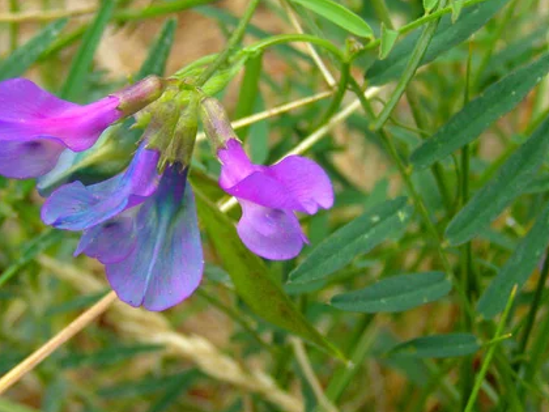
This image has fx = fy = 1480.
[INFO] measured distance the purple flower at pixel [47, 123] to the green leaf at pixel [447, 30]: 5.4cm.
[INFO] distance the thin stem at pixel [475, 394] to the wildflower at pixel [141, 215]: 5.1cm.
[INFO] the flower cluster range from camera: 17.5cm.
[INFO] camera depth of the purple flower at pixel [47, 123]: 17.6cm.
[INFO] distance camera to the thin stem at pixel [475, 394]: 19.3cm.
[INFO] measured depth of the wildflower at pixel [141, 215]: 18.0cm.
